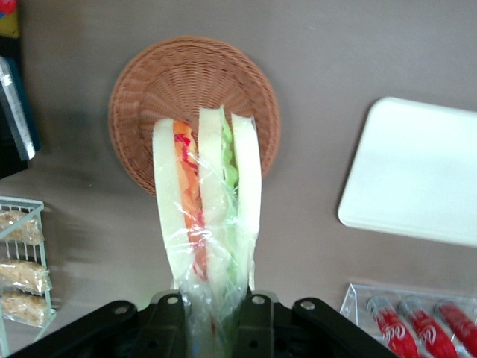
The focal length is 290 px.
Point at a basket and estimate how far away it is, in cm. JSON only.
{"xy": [181, 74], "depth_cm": 50.3}
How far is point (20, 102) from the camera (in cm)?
45.9
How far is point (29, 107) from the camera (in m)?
0.536
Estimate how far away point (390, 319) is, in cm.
62.3
